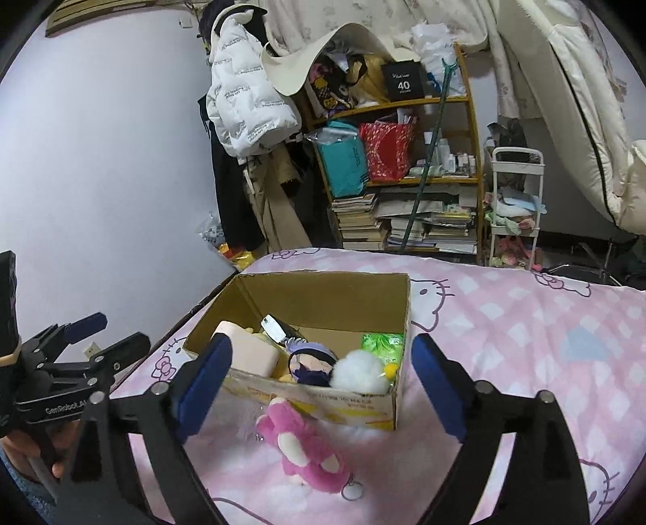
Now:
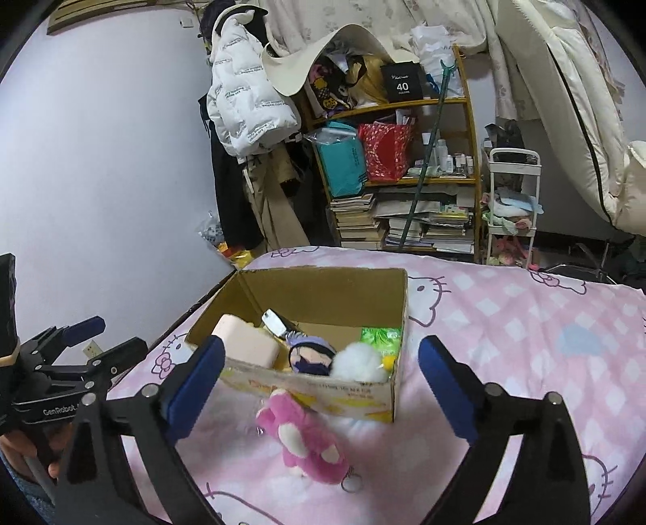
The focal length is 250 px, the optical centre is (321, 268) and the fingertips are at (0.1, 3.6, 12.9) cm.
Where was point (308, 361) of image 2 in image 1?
[308, 369]
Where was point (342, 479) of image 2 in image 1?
[342, 487]
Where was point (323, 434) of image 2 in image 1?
[323, 442]
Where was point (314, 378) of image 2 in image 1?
[314, 389]
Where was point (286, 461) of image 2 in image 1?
[286, 469]
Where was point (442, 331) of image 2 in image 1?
[445, 336]
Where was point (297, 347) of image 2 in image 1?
[297, 354]
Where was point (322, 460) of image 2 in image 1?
[322, 470]
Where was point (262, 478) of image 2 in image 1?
[261, 486]
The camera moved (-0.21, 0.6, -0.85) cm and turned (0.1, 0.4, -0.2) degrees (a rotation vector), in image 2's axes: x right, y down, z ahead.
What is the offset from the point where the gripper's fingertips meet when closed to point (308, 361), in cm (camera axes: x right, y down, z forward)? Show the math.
In image 1: (308, 369)
Lens distortion: small
With the camera's turn undone = (308, 369) rotated by (-0.1, -0.4, 0.2) degrees = (306, 369)
Parallax in y = 369 - 361 = 8 px, too small to triangulate
Estimated depth ≈ 26.0 cm
Right of the camera ≈ -1.5 cm
Down from the camera ≈ 10.2 cm
From the fingertips = (right, down, depth) - fingertips = (-1.5, 10.2, 26.0) - (0.1, 3.6, 12.9) = (-1.6, 6.6, 13.1) cm
If I closed now, would that point be between the fingertips? no
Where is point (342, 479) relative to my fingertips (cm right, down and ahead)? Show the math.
In image 1: (342, 487)
Lens distortion: too large to triangulate
Estimated depth ≈ 17.5 cm
Right of the camera ≈ 2.0 cm
Down from the camera ≈ 20.2 cm
From the fingertips = (right, down, depth) - fingertips = (2.0, 20.2, 17.5) - (0.1, 3.6, 12.9) = (1.9, 16.6, 4.6) cm
If I closed now, would that point be between the fingertips? no
